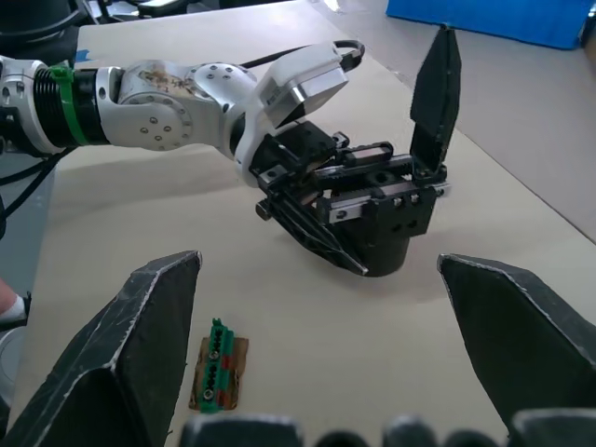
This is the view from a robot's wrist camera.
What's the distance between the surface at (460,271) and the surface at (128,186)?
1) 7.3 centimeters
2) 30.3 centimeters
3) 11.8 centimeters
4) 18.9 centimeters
2) 30.3 centimeters
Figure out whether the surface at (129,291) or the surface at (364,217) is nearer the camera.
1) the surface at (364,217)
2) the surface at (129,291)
2) the surface at (129,291)
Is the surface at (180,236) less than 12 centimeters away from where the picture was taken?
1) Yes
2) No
2) No
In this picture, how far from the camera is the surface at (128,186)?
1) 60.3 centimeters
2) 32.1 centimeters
2) 32.1 centimeters
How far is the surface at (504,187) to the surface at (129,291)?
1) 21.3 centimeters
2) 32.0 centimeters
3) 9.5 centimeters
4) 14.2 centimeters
2) 32.0 centimeters
